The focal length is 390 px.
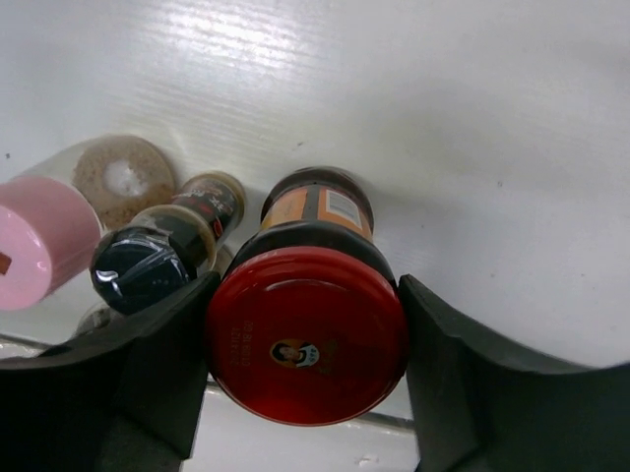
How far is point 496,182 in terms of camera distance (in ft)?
0.766

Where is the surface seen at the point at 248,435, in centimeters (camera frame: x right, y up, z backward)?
(-6.1, -16.4, -31.1)

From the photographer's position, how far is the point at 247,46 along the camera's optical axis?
209mm

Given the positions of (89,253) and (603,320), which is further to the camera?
(603,320)

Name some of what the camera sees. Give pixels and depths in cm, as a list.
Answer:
- black-capped bottle (148, 261): 14.1 cm
- pink-capped jar (34, 246): 14.0 cm
- red-lidded jar (307, 339): 10.5 cm

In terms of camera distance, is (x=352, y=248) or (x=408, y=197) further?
(x=408, y=197)

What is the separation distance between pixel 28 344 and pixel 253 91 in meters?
0.253

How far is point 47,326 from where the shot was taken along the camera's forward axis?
0.916ft

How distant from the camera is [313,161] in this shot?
231mm

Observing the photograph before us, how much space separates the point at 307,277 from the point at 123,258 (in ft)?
0.265

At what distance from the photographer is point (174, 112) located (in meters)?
0.222

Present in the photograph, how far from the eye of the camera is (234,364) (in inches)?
4.33

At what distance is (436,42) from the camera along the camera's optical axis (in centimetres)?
20.6

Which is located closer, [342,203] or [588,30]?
[342,203]

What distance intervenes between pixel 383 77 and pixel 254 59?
0.072 m

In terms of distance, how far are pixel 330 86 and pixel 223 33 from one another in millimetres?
63

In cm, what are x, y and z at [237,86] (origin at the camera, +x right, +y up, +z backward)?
(-4.8, 8.3, -21.6)

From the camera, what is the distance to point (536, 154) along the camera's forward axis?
22.7 cm
